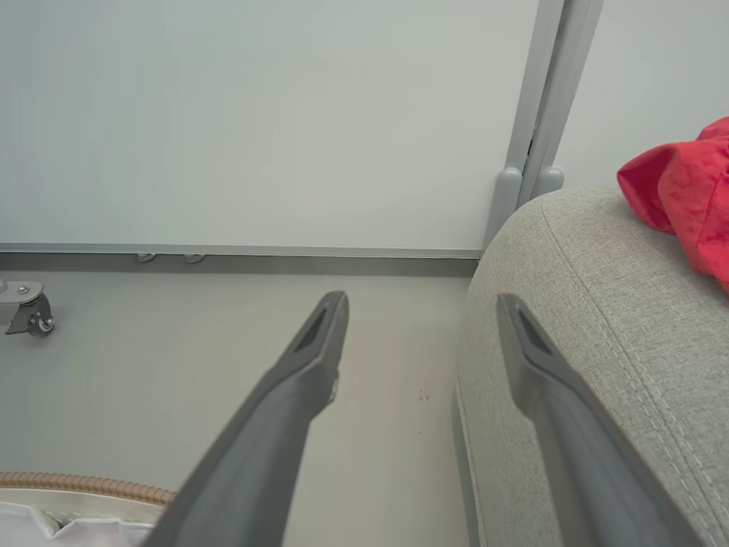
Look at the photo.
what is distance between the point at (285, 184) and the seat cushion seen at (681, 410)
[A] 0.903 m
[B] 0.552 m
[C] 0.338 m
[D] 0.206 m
B

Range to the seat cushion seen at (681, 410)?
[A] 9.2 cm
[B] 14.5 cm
B

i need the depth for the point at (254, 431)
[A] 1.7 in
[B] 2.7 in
B

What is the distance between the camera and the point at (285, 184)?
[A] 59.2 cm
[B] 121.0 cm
A

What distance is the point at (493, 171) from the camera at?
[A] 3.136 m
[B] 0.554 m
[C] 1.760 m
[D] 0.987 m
B

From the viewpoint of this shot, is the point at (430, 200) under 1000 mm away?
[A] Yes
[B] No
A

